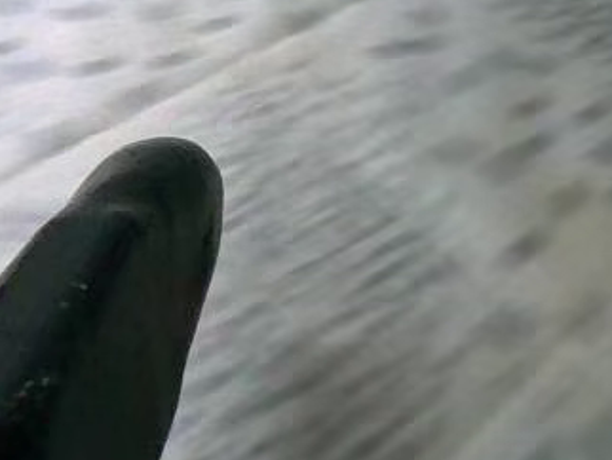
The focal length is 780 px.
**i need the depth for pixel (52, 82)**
17.5 cm

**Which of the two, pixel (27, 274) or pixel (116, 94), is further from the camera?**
pixel (116, 94)

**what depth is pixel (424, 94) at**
17.0 cm

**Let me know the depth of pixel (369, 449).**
12.5 cm

